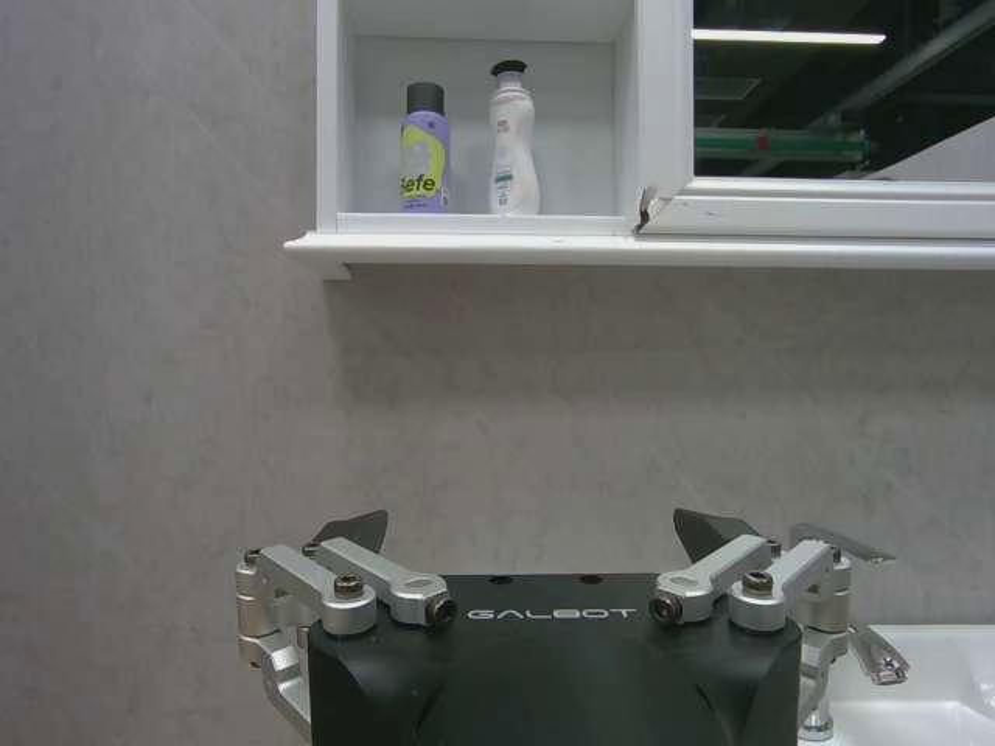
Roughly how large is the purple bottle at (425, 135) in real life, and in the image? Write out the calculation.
Physical span ≈ 11.6 cm
Edge pixels: (424, 212), (426, 83)
Span in the image = √((426 - 424)² + (212 - 83)²) = 129 px
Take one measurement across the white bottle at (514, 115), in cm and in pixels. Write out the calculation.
Physical span ≈ 13.9 cm
Edge pixels: (514, 61), (514, 215)
Span in the image = 215 - 61 = 154 px
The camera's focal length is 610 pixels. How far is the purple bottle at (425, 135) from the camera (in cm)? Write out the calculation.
Distance = focal length × physical span / span in the image = 610 × 11.6 / 129 = 54.9 cm
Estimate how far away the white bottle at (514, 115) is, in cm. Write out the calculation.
Distance = focal length × physical span / span in the image = 610 × 13.9 / 154 = 55.1 cm
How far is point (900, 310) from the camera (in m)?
0.647
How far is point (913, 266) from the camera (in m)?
0.534
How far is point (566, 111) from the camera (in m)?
0.630
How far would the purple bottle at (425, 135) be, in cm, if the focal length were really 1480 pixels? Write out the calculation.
Distance = focal length × physical span / span in the image = 1480 × 11.6 / 129 = 133.1 cm
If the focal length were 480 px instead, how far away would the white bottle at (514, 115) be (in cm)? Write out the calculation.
Distance = focal length × physical span / span in the image = 480 × 13.9 / 154 = 43.3 cm
